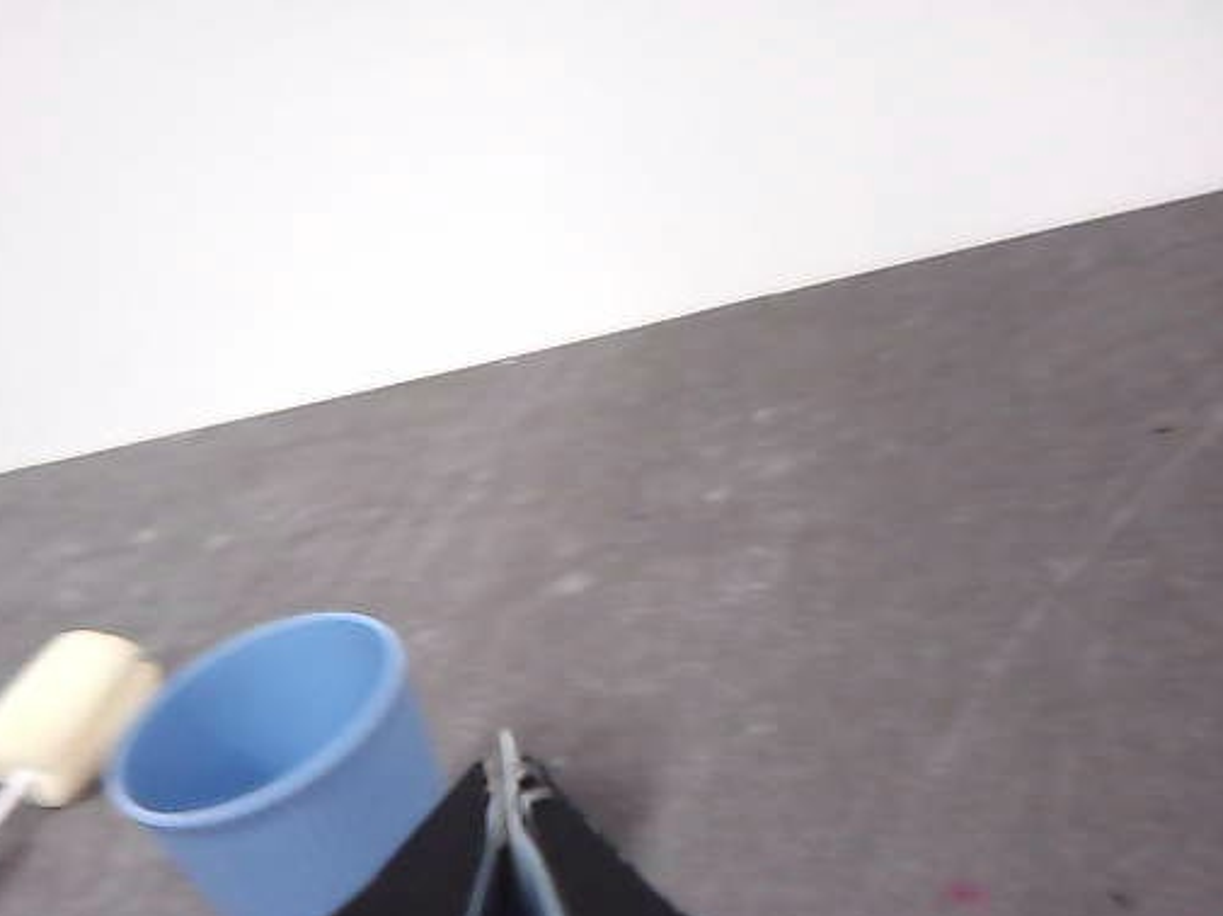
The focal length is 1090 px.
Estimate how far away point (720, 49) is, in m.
0.646
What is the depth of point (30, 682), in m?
0.480
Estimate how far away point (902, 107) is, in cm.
64.2
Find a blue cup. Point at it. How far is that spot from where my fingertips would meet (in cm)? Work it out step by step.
Where the fingertips would meet: at (505, 788), depth ≈ 13.4 cm
Blue cup: at (262, 810), depth ≈ 25.4 cm
Ahead = object depth - fingertip depth = 25.4 - 13.4 = 12.0 cm
Right of the fingertips ≈ -5.7 cm
Down from the fingertips ≈ 2.8 cm
Straight-line distance = √(ahead² + right² + down²) = √(12.0² + (-5.7)² + 2.8²) = 13.6 cm
